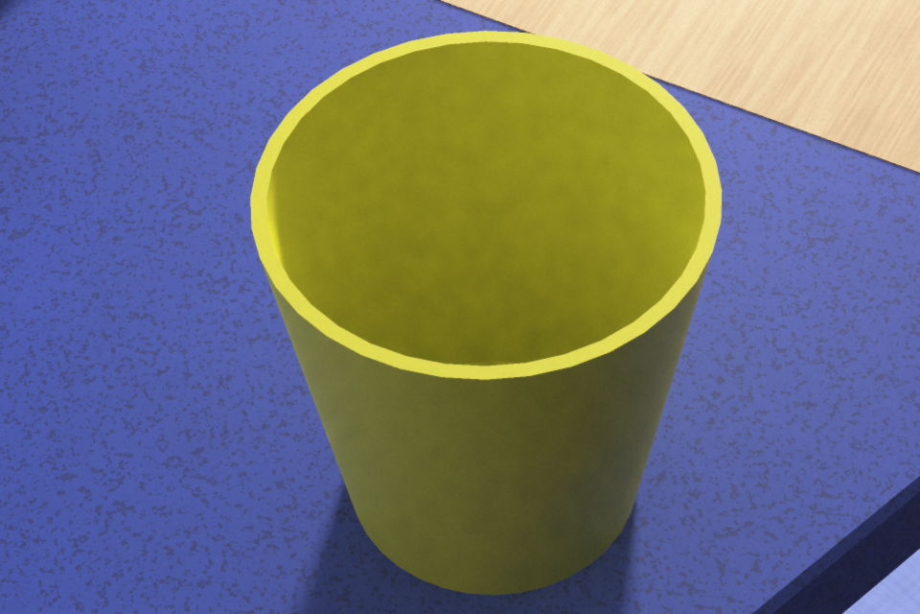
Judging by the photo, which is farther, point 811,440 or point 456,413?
point 811,440

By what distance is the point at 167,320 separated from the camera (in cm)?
55.5

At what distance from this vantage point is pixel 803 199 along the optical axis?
0.574 metres

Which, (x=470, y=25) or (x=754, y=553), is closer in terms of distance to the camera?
(x=754, y=553)

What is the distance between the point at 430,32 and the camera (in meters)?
0.614

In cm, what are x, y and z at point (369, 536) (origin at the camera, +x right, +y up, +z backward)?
(-1.9, -4.8, -51.5)

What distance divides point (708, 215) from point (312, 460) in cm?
11.9

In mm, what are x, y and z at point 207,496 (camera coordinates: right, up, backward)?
(-54, -40, -524)

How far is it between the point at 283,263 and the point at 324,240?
0.091ft

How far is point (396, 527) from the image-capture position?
49.3cm

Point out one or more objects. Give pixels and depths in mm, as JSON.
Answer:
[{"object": "cup", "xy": [486, 265], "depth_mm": 522}]

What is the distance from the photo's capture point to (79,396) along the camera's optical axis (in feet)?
1.779

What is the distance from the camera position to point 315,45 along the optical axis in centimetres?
61.2

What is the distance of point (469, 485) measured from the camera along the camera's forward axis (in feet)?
1.525

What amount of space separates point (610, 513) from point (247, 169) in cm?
14.1

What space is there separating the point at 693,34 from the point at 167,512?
0.186 metres

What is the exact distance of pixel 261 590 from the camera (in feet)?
1.667

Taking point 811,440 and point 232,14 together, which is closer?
point 811,440
